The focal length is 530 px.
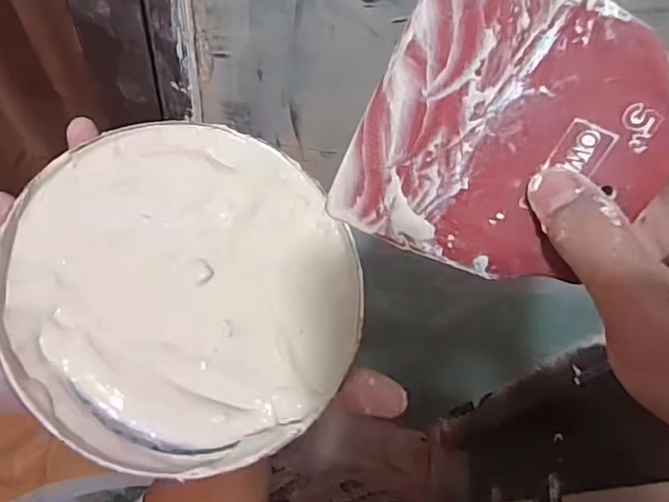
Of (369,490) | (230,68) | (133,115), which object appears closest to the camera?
(230,68)

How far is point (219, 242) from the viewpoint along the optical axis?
0.232m

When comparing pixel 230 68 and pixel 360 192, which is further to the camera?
pixel 230 68

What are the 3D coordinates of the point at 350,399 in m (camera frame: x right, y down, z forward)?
(0.005, 0.057, 0.214)

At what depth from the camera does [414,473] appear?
1.422m

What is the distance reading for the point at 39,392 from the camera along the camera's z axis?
18.2 centimetres

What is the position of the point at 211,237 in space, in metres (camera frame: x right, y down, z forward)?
(-0.056, -0.007, 0.231)

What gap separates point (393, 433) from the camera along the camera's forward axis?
1.467 m

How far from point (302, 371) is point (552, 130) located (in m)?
0.134

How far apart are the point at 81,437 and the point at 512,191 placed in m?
0.184

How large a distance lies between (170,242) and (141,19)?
0.301 m

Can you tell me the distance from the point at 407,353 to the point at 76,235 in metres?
0.801

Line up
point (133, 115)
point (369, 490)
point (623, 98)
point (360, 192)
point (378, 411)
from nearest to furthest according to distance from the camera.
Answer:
point (623, 98) → point (378, 411) → point (360, 192) → point (133, 115) → point (369, 490)

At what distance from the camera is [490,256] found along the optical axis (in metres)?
0.226

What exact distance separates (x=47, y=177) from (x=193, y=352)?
9.8cm

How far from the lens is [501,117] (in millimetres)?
207

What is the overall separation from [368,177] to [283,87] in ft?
0.887

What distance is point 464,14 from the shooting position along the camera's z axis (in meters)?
0.199

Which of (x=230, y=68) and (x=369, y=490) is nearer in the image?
(x=230, y=68)

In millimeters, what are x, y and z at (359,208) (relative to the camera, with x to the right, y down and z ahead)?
(10, -20, 241)

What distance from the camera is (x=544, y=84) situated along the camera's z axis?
0.648 feet

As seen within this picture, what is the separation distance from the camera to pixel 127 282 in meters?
0.215

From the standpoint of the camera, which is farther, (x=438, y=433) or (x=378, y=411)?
(x=438, y=433)
